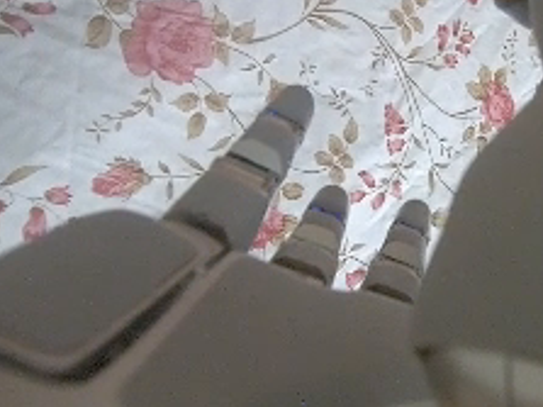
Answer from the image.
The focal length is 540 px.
Input: please estimate depth for the spot at (45, 162)
Round it.
Output: Roughly 54 centimeters.
Input: How far is the spot at (471, 64) located from the spot at (142, 86)? Round it.
Output: Around 37 centimeters, point to point.
Input: What depth does the camera see the spot at (471, 64) at? Round it.
Output: About 64 centimeters from the camera.
Input: what depth is the spot at (30, 149) at
Round it.
Output: Roughly 54 centimeters from the viewpoint.
